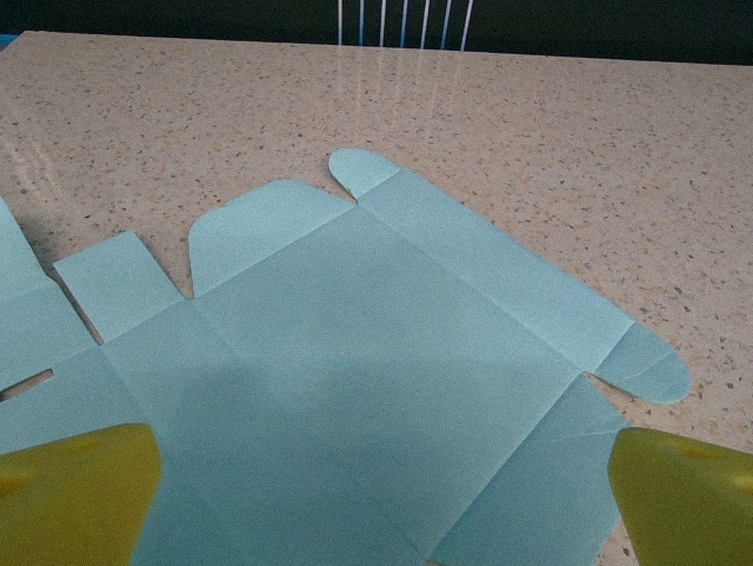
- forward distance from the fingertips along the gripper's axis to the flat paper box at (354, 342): 9.6 cm
